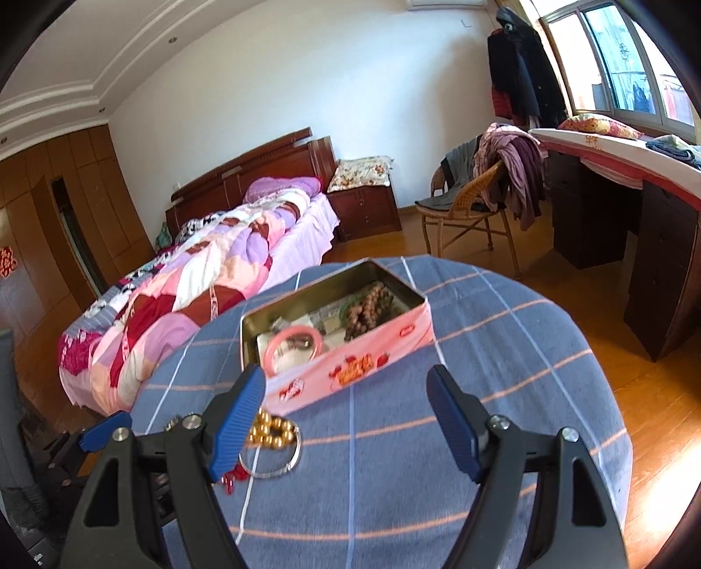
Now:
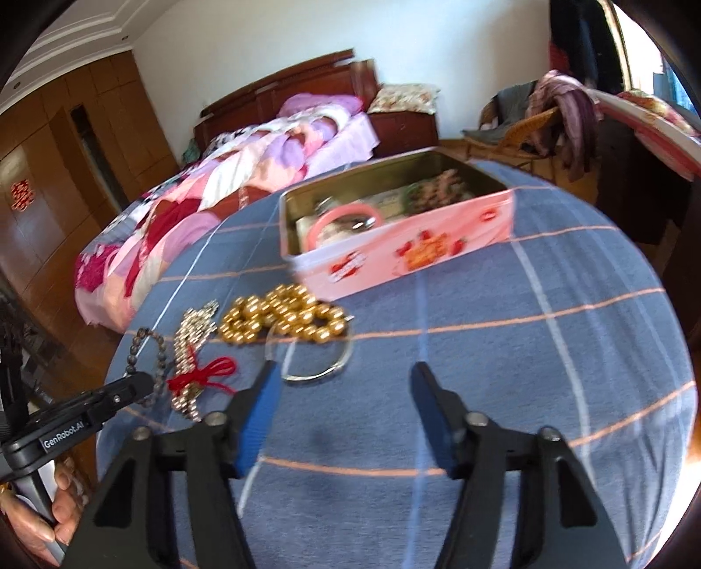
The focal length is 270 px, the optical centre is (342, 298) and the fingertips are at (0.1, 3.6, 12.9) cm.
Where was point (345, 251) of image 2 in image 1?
[287, 381]
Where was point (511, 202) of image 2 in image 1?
[429, 312]
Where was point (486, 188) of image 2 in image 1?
[410, 296]
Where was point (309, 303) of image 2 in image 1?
[266, 420]
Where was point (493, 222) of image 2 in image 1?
[411, 335]
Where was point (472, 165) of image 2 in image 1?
[399, 274]
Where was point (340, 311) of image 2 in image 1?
[289, 425]
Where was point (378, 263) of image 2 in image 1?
[316, 384]
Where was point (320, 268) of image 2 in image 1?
[270, 394]
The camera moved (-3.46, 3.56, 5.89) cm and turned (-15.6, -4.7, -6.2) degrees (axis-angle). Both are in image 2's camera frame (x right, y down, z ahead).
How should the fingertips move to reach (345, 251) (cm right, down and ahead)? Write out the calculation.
In image 1: (287, 381)
Lens distortion: too large to triangulate
Estimated depth ~ 18.1 cm
Right of the camera = (x - centre x) * depth / focal length = (345 - 342) * 18.1 / 270 = 0.2 cm
Down from the camera = (y - centre y) * depth / focal length = (251 - 298) * 18.1 / 270 = -3.2 cm
Offset = (right, down, depth) - fingertips = (0.2, -3.2, 18.1) - (0.1, 3.6, 12.9) = (0.1, -6.8, 5.2) cm
Between the fingers? no
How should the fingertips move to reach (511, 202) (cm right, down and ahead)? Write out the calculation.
In image 1: (429, 312)
Lens distortion: too large to triangulate
Estimated depth ~ 17.9 cm
Right of the camera ~ 14.0 cm
Down from the camera ~ -7.9 cm
Offset = (right, down, depth) - fingertips = (14.0, -7.9, 17.9) - (0.1, 3.6, 12.9) = (13.9, -11.5, 5.0) cm
Between the fingers? no
